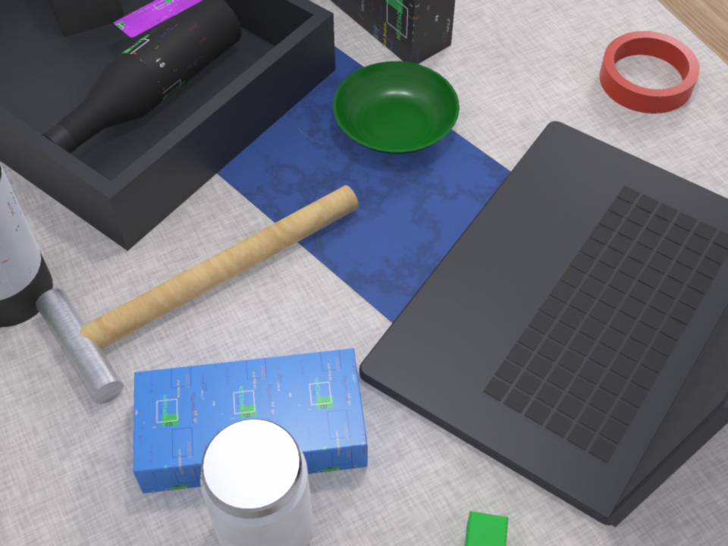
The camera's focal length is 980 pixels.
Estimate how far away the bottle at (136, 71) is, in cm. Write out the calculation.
Real span ≈ 5.8 cm
Endpoints: (122, 53), (160, 102)
Span in pixels = √((160 − 122)² + (102 − 53)²) = 62 px
Distance from the camera = focal length × real span / span in pixels = 980 × 5.8 / 62 = 91.7 cm
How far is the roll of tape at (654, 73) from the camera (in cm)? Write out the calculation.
Real span ≈ 9.4 cm
Endpoints: (603, 58), (694, 85)
Span in pixels = √((694 − 603)² + (85 − 58)²) = 95 px
Distance from the camera = focal length × real span / span in pixels = 980 × 9.4 / 95 = 97.0 cm
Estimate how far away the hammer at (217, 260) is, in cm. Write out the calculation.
Real span ≈ 26.6 cm
Endpoints: (65, 354), (324, 196)
Span in pixels = √((324 − 65)² + (354 − 196)²) = 303 px
Distance from the camera = focal length × real span / span in pixels = 980 × 26.6 / 303 = 86.0 cm
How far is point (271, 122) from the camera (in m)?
0.977
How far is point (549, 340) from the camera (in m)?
0.822
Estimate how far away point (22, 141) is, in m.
0.875
